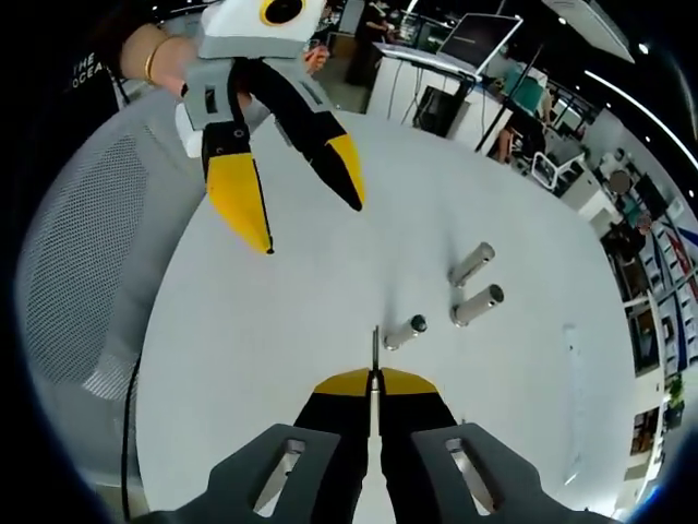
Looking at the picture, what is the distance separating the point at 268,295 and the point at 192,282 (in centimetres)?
8.6

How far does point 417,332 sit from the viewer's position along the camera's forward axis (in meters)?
0.154

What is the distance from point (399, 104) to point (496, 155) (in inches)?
40.38

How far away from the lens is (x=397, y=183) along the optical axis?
1.072ft

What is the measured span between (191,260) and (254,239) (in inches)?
6.89

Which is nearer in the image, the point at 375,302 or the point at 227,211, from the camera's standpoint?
the point at 227,211

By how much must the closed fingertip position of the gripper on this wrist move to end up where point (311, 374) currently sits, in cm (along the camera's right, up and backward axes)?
(-4.8, -3.0, -5.2)

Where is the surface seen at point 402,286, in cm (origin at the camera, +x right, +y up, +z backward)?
(4.2, -2.2, -24.2)

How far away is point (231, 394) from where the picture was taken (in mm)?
150

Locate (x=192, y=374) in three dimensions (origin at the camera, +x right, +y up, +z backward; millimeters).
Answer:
(-151, -96, -146)

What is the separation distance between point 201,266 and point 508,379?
365mm

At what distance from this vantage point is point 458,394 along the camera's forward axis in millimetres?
193

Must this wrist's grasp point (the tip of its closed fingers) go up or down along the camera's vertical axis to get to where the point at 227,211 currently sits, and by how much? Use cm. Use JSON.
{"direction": "up", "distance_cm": 8.5}

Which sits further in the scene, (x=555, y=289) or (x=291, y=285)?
(x=555, y=289)

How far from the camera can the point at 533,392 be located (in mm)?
207

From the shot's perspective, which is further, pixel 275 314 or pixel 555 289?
pixel 555 289

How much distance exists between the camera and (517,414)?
0.189 m

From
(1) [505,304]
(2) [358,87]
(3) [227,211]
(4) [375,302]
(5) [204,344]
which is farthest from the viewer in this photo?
(2) [358,87]

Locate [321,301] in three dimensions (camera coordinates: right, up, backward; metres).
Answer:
(-0.039, -0.033, -0.213)

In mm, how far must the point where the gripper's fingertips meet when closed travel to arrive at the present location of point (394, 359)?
82

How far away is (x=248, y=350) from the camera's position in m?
0.173

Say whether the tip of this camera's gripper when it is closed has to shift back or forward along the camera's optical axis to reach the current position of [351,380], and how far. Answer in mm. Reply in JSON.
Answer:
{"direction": "back", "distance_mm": 31}

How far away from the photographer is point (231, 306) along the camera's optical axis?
18.8cm

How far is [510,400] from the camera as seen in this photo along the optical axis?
198mm

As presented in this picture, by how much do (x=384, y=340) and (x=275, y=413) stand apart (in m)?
0.119

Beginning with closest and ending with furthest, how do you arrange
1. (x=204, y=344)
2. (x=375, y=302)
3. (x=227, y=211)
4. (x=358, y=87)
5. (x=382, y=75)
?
(x=227, y=211)
(x=204, y=344)
(x=375, y=302)
(x=382, y=75)
(x=358, y=87)

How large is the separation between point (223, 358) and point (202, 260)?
0.346 feet
